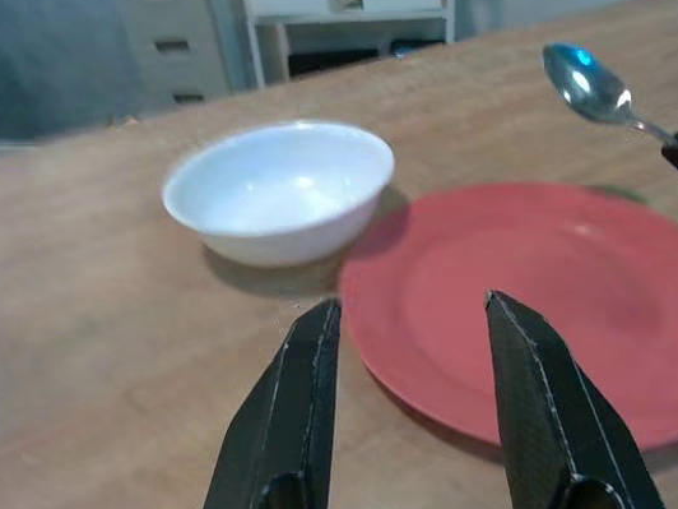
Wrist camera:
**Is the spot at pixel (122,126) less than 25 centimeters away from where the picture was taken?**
no

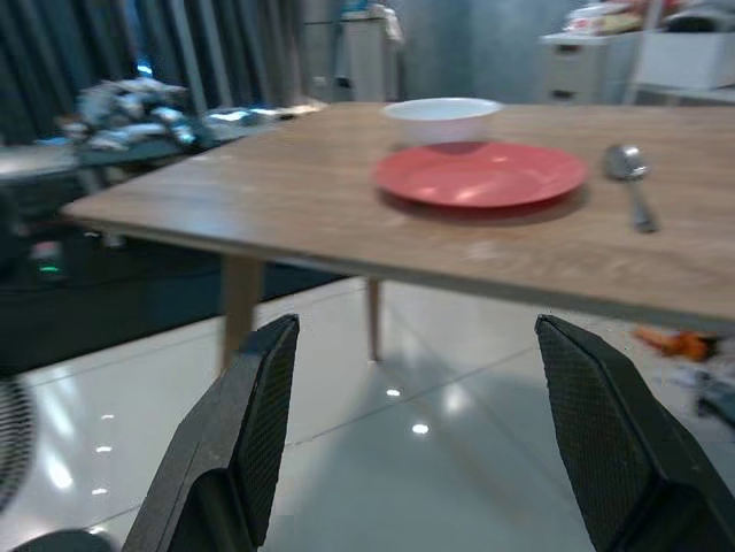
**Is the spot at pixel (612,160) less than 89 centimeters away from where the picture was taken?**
yes

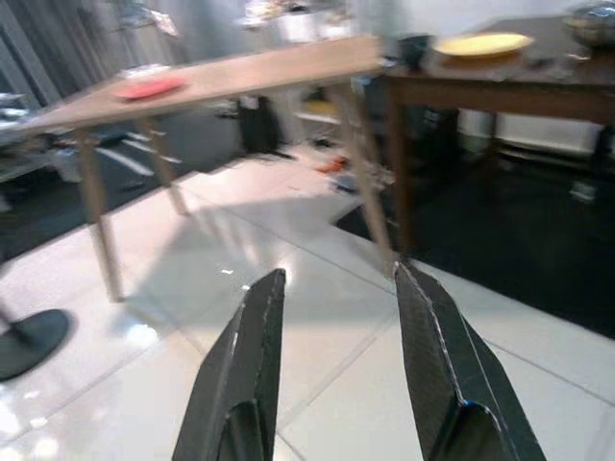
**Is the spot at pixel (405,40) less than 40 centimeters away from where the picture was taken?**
no

